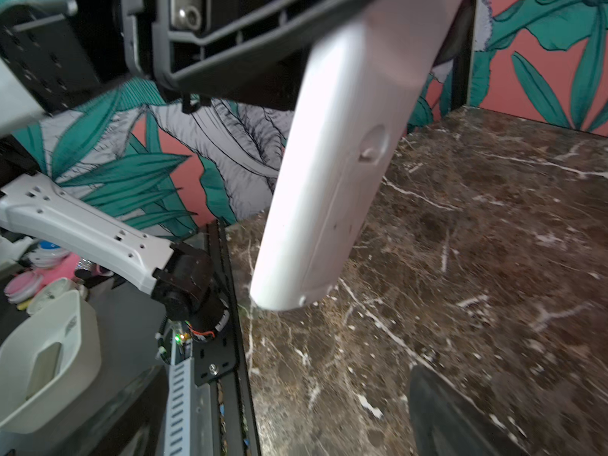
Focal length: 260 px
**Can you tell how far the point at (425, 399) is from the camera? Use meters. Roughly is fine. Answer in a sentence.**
The camera is separated from the point at (425, 399) by 0.08 metres.

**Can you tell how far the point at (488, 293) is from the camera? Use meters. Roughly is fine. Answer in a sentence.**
The camera is separated from the point at (488, 293) by 0.36 metres.

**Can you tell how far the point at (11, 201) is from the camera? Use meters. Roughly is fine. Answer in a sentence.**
The camera is separated from the point at (11, 201) by 0.27 metres.

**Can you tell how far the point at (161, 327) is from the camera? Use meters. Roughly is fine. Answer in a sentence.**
The camera is separated from the point at (161, 327) by 0.45 metres.

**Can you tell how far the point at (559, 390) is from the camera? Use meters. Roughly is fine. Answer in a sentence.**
The camera is separated from the point at (559, 390) by 0.27 metres.

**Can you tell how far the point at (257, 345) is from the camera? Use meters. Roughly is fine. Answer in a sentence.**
The camera is separated from the point at (257, 345) by 0.39 metres.

